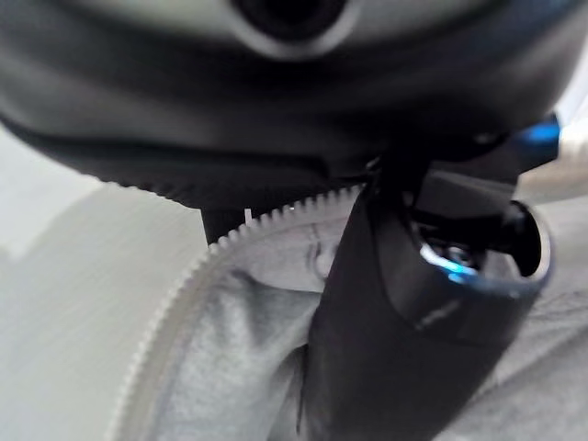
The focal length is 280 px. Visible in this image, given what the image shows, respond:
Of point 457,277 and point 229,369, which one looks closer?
point 457,277

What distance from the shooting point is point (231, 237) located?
94 mm

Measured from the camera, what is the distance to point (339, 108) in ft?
0.172

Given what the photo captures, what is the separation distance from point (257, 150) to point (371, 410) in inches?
3.03

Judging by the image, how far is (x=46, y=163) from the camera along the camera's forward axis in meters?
0.107

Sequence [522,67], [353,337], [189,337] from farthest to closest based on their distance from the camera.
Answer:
[189,337] → [353,337] → [522,67]

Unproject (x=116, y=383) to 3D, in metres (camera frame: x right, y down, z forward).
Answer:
(-0.120, 0.095, 0.174)

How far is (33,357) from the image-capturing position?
0.139 m

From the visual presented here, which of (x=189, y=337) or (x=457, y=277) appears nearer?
(x=457, y=277)

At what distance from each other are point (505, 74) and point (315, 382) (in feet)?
0.328

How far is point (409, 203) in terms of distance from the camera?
6.7cm

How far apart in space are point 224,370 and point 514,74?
0.420ft

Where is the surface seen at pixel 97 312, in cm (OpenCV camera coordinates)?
(-11.1, 4.3, 14.7)

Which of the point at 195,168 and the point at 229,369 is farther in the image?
the point at 229,369

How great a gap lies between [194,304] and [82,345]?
0.313 ft

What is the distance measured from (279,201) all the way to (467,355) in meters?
0.060

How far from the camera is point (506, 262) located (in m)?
0.065

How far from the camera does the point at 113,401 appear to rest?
17.9 centimetres

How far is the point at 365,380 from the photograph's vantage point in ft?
0.255

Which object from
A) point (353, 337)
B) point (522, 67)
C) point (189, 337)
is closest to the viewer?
point (522, 67)

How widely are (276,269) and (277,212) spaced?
0.026 m

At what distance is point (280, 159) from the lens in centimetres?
6.1

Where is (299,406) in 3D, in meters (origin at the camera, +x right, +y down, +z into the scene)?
(-0.003, 0.069, 0.110)
